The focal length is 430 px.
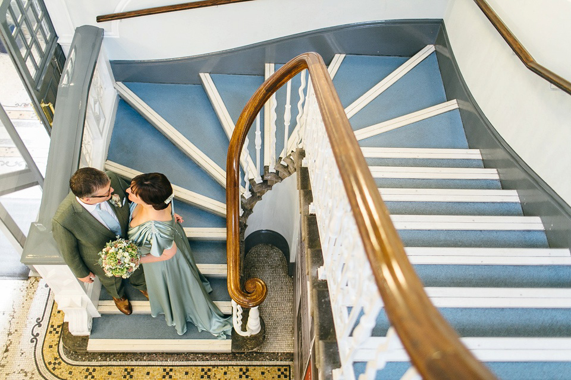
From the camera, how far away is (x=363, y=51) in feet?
14.4

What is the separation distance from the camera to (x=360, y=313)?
2023 mm

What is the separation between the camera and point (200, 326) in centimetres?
362

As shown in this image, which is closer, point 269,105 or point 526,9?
point 526,9

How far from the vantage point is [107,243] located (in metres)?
2.74

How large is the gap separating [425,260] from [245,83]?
267 centimetres

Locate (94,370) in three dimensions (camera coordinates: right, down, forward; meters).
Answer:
(-1.64, 1.56, 3.71)

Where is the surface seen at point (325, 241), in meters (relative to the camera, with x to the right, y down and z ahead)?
(0.20, 0.25, 2.11)

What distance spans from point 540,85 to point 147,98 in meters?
3.35

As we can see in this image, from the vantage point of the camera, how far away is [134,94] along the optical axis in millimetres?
4250

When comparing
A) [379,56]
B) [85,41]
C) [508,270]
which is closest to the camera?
[508,270]

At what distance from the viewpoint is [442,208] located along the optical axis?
2877 mm

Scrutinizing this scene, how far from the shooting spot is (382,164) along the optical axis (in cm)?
320

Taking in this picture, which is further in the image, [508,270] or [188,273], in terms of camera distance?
[188,273]

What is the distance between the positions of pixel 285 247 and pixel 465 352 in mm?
4335

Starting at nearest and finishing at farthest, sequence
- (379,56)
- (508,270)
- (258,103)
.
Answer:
(508,270)
(258,103)
(379,56)

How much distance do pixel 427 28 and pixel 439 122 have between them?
3.58 ft

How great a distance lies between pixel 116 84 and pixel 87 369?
2655 mm

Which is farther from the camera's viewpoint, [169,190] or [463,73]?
[463,73]

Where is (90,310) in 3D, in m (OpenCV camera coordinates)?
(-1.57, 0.97, 3.47)

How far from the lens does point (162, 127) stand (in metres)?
3.98

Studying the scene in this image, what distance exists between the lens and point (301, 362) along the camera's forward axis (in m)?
3.48

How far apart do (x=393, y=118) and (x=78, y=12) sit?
287 cm
